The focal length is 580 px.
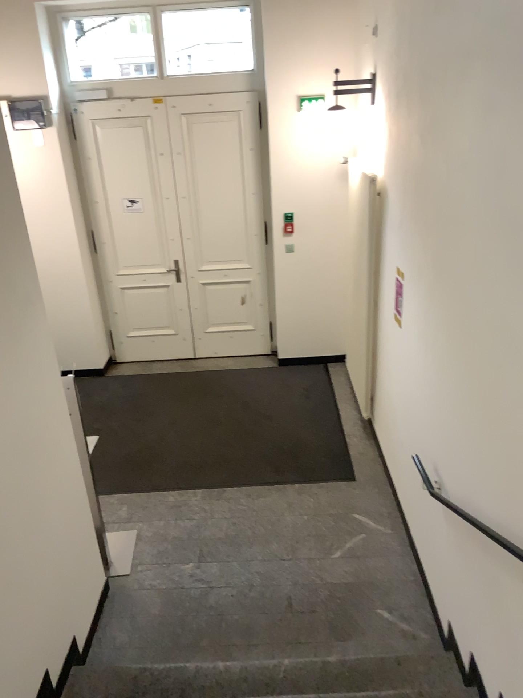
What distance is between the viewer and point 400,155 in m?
3.32

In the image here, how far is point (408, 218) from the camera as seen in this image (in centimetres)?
323

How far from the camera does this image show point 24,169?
9.37 feet

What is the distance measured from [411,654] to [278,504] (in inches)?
57.3

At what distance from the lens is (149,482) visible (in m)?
4.41

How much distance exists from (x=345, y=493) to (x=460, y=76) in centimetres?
289

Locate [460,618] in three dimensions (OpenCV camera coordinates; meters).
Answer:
(0.90, 1.25, 2.61)

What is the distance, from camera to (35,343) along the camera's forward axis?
265 cm

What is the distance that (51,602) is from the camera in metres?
2.76

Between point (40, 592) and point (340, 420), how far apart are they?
2.91 m

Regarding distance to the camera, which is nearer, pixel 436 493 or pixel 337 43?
pixel 436 493

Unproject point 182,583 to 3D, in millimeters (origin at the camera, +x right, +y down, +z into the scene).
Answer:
(-474, 1471, 3527)

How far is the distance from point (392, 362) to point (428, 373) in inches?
32.4

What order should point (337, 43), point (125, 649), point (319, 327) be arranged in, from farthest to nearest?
point (319, 327), point (337, 43), point (125, 649)

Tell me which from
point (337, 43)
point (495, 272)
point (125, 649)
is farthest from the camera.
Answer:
point (337, 43)

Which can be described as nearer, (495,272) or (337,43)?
(495,272)

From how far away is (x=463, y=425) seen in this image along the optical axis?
249 centimetres

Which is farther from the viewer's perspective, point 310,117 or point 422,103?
point 310,117

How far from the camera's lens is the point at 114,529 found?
397cm

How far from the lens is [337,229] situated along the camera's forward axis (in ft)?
14.9

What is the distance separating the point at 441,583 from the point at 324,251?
267 cm

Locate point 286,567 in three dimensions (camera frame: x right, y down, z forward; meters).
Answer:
(0.16, 1.41, 3.61)

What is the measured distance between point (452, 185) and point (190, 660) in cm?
260
